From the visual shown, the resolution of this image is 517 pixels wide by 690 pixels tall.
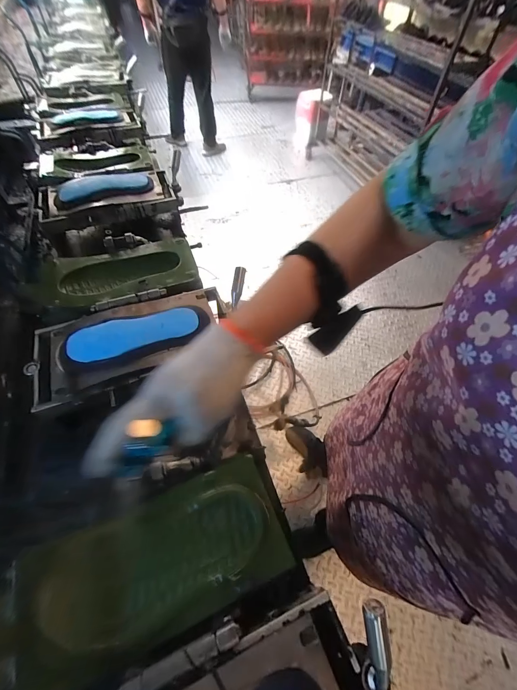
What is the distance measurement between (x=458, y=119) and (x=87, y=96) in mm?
2092

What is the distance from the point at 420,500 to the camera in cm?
27.2

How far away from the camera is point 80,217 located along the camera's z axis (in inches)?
35.08

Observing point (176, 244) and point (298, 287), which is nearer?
point (298, 287)

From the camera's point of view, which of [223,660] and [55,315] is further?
[55,315]

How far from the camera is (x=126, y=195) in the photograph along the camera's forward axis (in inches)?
36.95

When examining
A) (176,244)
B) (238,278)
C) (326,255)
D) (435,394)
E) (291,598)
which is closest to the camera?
(435,394)

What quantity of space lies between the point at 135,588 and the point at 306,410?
43.68 inches

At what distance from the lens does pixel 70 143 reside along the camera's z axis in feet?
4.32

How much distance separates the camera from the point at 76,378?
0.56 metres

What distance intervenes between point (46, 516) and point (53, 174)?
3.478 ft

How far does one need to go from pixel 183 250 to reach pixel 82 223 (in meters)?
0.40

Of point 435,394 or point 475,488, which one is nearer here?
point 475,488

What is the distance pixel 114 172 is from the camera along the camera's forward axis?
3.332 feet

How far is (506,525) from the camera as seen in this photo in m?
0.18

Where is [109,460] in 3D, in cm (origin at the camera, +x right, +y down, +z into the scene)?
(-12.6, 9.8, 25.2)

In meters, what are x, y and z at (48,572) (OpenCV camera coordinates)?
(-0.282, 0.306, 0.399)

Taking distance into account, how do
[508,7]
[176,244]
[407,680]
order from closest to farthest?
[176,244] < [407,680] < [508,7]

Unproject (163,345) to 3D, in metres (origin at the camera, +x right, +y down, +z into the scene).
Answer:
(-0.189, 0.002, 0.591)

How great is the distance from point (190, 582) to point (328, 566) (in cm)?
89.6

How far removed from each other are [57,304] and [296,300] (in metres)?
0.59

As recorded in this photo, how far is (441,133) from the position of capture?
23.0cm

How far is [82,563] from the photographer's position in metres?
0.41
